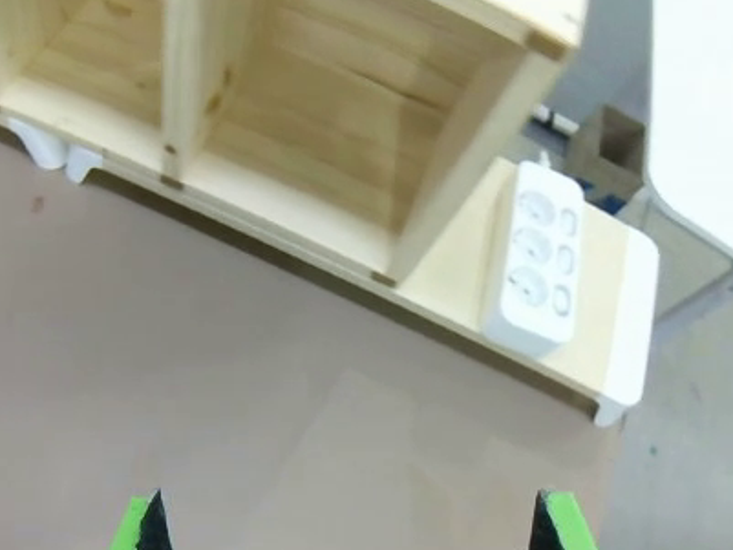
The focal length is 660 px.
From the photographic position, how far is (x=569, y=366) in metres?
0.564

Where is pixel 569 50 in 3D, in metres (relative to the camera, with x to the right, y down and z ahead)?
(0.099, -0.111, 0.302)

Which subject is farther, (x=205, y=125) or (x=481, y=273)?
(x=481, y=273)

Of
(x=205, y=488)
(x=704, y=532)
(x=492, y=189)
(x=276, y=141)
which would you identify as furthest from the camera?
(x=704, y=532)

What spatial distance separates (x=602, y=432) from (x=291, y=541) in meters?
0.318

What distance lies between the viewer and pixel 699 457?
1695 mm

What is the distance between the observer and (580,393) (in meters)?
0.614

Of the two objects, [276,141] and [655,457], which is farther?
[655,457]

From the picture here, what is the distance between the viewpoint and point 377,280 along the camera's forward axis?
1.772 feet

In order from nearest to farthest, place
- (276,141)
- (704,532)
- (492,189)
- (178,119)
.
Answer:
(178,119), (276,141), (492,189), (704,532)

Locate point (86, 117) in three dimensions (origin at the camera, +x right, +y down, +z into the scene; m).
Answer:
(-0.235, -0.137, 0.517)

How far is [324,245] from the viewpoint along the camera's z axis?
52.7cm

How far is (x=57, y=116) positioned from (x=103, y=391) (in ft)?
0.778

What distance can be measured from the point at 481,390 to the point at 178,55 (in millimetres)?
382

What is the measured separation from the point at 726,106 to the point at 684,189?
0.267 metres

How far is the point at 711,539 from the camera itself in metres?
1.592

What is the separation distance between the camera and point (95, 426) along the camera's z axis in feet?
1.573

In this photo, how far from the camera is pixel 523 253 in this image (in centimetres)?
55.3

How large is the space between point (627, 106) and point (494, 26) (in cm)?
206.1

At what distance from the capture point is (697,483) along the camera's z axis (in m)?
1.655

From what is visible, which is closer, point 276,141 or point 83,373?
point 83,373

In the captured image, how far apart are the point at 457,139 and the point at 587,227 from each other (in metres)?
0.252

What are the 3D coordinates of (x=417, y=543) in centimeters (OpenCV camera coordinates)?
(4.4, 21.9, 50.9)
